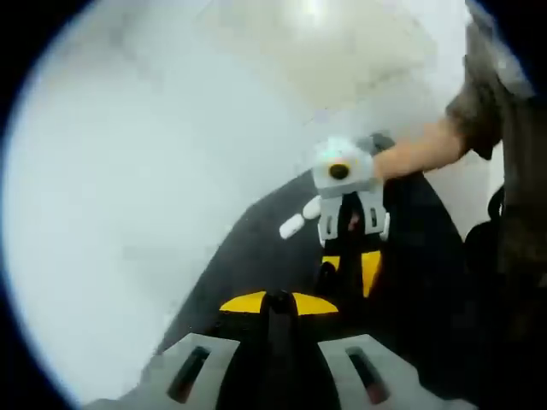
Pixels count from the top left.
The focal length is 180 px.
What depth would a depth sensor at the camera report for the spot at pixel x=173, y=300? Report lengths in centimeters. 49 cm
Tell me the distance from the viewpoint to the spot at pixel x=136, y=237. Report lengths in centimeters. 46 cm
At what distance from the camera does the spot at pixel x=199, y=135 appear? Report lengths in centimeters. 73 cm
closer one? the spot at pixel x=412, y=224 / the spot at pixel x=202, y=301 the spot at pixel x=412, y=224
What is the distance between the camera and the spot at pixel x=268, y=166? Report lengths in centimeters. 75 cm
